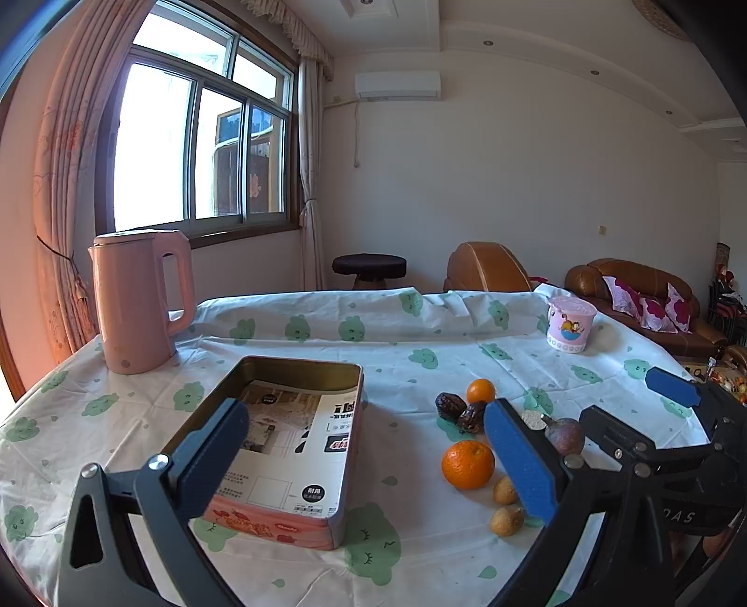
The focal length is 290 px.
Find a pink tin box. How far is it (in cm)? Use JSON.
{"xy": [284, 487], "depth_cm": 20.5}
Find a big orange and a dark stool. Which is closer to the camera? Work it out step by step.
Big orange: at (468, 462), depth: about 19.8 cm
Dark stool: at (372, 268), depth: about 212.7 cm
Comparison: 19.8 < 212.7
Closer: big orange
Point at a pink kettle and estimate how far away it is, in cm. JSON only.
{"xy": [136, 327], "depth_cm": 33.4}
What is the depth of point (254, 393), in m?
0.325
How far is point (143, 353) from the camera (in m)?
0.346
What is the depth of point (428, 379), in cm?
37.4
